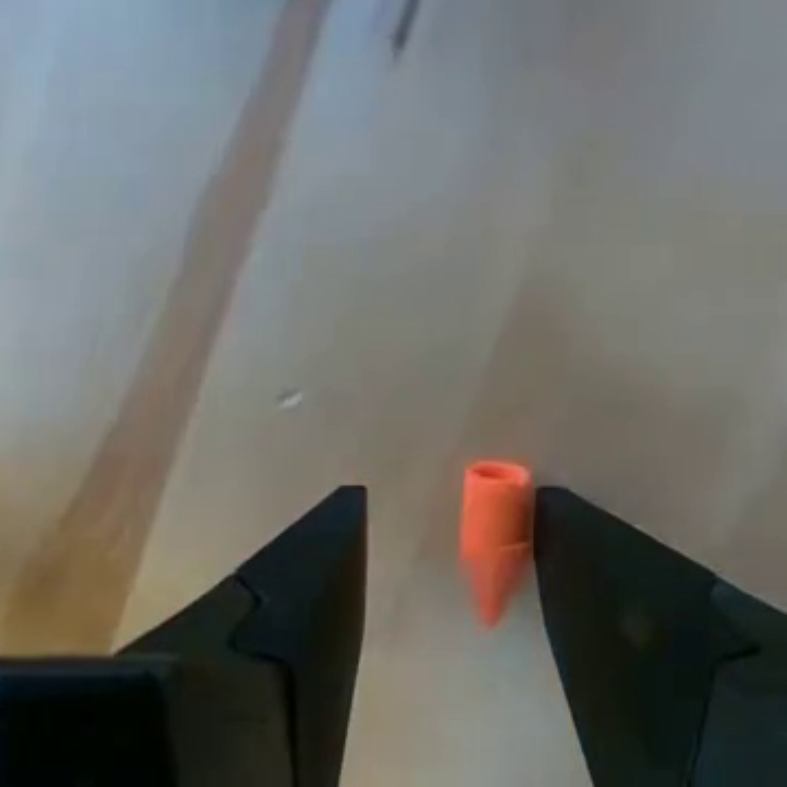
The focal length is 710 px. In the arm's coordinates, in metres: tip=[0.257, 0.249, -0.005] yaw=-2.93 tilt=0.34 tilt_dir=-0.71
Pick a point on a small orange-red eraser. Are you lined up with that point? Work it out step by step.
Small orange-red eraser: at (495, 527)
Spot straight below the gripper: (468, 513)
Gap right in the image ≈ 0.005 m
Gap up in the image ≈ -0.002 m
Image right, in the arm's axes = (cos(yaw), sin(yaw)) = (cos(-2.93), sin(-2.93)) = (-0.978, -0.210)
Image up, in the arm's axes = (-sin(yaw), cos(yaw)) = (0.210, -0.978)
Move = gap right × image right + gap up × image up = 0.005 × (-0.978, -0.210) + (-0.002) × (0.210, -0.978) = (-0.005, 0.001) m
Target = tip + move = (0.257, 0.249) + (-0.005, 0.001) = (0.252, 0.250) m
Distance to move = √((-0.005)² + 0.001²) = 0.005 m
Lined up (within 0.02 m)? 0.005 < 0.02, so yes
